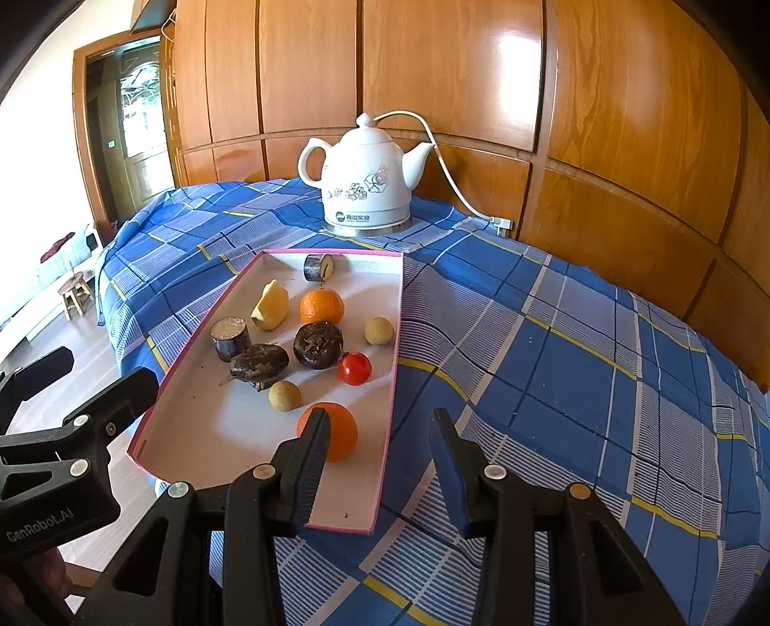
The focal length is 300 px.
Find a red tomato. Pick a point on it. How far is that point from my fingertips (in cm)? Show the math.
Where the fingertips would meet: at (381, 418), depth: about 12.9 cm
Red tomato: at (354, 368), depth: about 22.4 cm
Forward = object depth - fingertip depth = 22.4 - 12.9 = 9.5 cm
Right of the fingertips: about -2.0 cm
Down from the fingertips: about -1.2 cm
Straight-line distance = sqrt(forward^2 + right^2 + down^2) = sqrt(9.5^2 + (-2.0)^2 + (-1.2)^2) = 9.8 cm
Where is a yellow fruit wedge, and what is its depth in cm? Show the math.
Location: (271, 309)
Edge pixels: (261, 329), (282, 287)
Size in the image = sqrt((282 - 261)^2 + (329 - 287)^2) = 47 px
Actual size: about 4.6 cm
Distance = focal length * actual size / size in the image = 300 * 4.6 / 47 = 29.4 cm
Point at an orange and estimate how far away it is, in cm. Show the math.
Location: (319, 305)
Edge pixels: (300, 305), (344, 306)
Size in the image = sqrt((344 - 300)^2 + (306 - 305)^2) = 44 px
Actual size: about 4.1 cm
Distance = focal length * actual size / size in the image = 300 * 4.1 / 44 = 28.0 cm
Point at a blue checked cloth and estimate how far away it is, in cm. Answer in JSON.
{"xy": [571, 377], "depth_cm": 25.0}
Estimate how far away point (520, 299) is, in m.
0.34
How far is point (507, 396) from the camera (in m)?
0.23
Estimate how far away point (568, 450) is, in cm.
19.4
